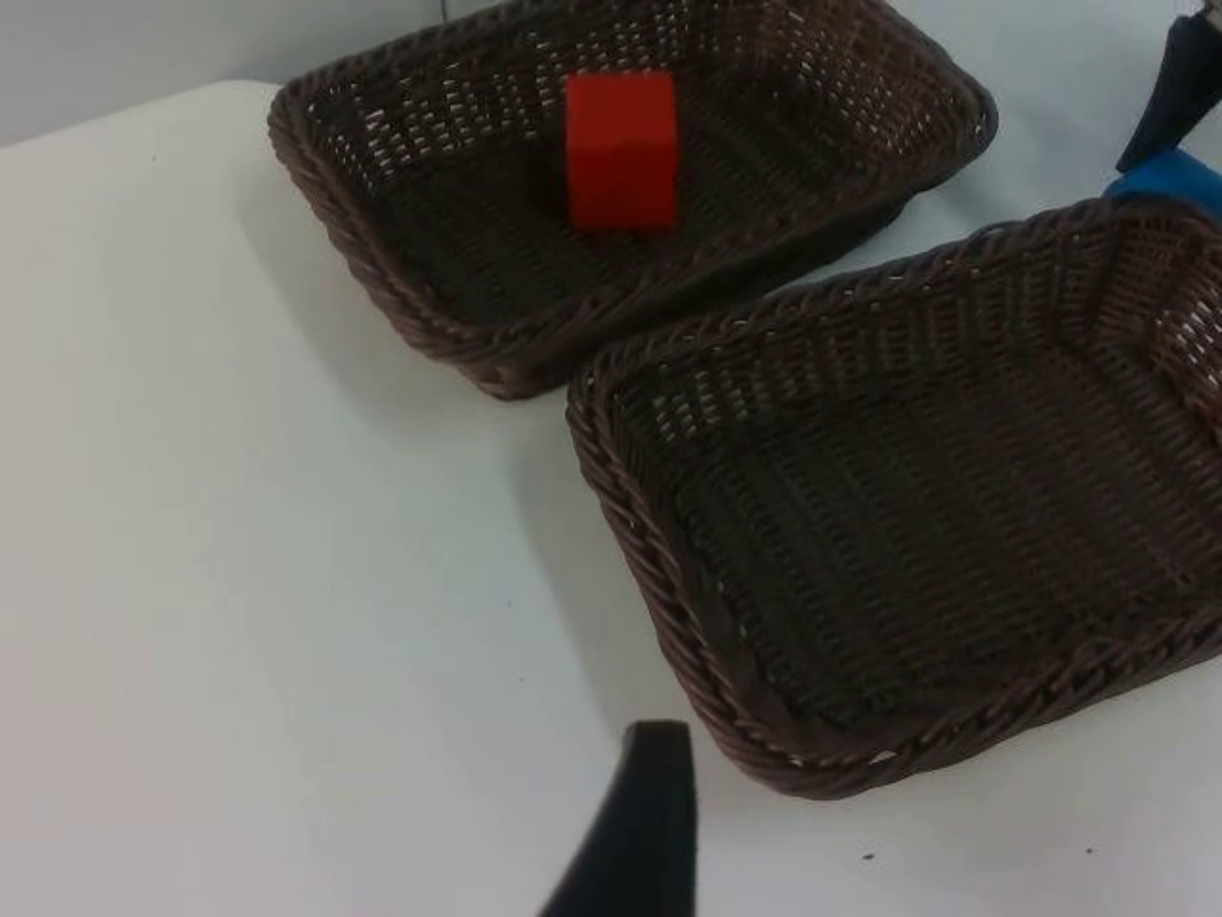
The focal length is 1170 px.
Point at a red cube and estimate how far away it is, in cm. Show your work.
Location: (621, 146)
Edge pixels: (621, 73), (621, 230)
Size in pixels = 230 - 73 = 157 px
True size ≈ 6.9 cm
Depth = focal length · true size / size in pixels = 1170 · 6.9 / 157 = 51.4 cm
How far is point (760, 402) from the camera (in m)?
0.487
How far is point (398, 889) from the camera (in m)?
0.399
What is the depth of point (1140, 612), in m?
0.444
